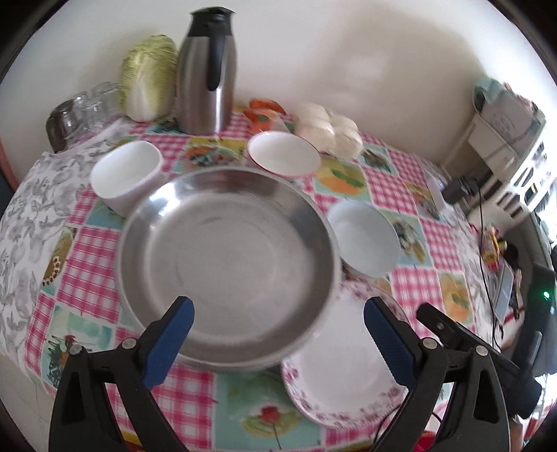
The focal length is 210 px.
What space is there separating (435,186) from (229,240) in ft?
1.78

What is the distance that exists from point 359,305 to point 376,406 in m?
0.14

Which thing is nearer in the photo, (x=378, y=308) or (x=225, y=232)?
(x=378, y=308)

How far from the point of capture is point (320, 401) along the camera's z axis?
18.1 centimetres

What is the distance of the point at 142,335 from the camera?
6.8cm

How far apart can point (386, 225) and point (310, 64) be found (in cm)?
45.8

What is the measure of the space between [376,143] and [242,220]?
490 millimetres

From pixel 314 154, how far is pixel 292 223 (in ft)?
0.45

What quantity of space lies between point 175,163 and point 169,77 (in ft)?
0.70

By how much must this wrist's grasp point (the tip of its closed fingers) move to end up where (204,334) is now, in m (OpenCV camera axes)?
(-0.070, 0.056, 0.050)

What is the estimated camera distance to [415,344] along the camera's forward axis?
2.54 inches

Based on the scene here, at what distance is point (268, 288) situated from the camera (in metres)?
0.22

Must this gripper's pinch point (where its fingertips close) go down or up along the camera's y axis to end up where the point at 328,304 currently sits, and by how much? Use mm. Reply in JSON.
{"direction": "down", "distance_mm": 26}

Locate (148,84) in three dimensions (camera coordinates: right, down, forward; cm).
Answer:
(-26.3, -31.5, 28.7)

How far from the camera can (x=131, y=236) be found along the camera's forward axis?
0.625ft

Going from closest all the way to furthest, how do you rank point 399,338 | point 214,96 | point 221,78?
point 399,338 → point 221,78 → point 214,96

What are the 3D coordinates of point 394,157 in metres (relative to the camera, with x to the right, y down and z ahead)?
(0.332, -0.233, 0.510)

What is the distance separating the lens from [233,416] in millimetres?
162

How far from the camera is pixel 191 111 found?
1.129 feet

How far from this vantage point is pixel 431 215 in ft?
1.34

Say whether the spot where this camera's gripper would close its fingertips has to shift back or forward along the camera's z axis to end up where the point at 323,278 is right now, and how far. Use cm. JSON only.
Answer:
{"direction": "forward", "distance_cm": 8.5}

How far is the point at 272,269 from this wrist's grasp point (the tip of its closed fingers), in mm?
105

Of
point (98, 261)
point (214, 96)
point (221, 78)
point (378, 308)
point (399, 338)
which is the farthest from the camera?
point (214, 96)

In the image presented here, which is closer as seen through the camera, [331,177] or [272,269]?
[272,269]

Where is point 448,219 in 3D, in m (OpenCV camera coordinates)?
(0.454, -0.053, 0.431)

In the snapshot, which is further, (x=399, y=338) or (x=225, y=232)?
(x=225, y=232)

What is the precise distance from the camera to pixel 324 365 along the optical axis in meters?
0.21
